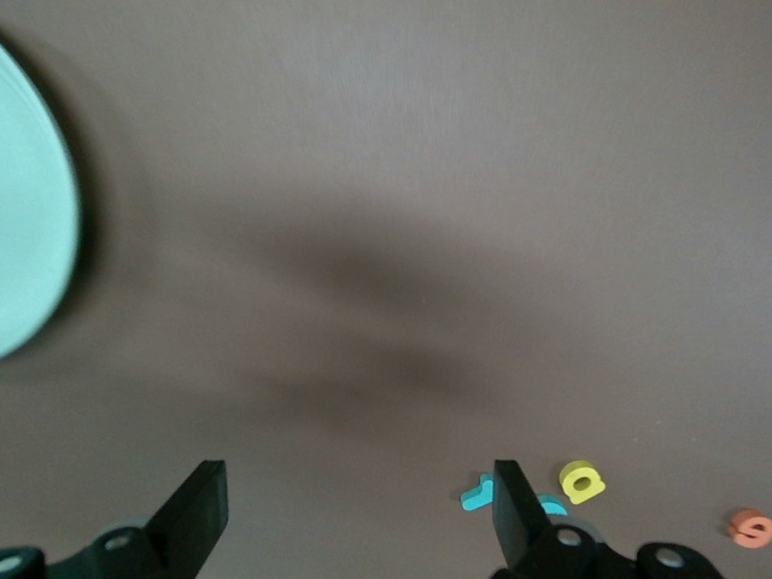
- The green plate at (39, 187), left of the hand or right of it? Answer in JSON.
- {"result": "left"}
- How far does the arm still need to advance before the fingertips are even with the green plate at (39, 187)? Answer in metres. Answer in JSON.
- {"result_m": 0.086}
